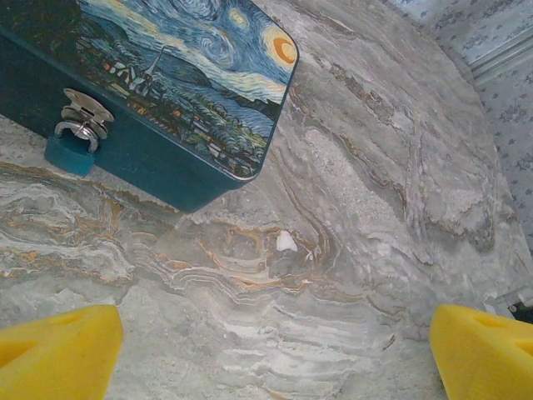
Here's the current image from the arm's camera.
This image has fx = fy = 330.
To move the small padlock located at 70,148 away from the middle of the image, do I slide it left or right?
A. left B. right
A. left
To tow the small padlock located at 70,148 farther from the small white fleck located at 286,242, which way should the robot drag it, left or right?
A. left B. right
A. left
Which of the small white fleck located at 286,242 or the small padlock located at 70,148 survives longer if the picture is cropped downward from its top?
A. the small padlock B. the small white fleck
B. the small white fleck
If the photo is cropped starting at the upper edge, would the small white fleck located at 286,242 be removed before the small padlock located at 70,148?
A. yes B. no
B. no
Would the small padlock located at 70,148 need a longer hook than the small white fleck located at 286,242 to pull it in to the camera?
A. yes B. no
B. no
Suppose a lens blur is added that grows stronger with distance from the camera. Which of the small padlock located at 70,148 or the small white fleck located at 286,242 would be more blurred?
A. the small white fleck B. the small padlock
A. the small white fleck
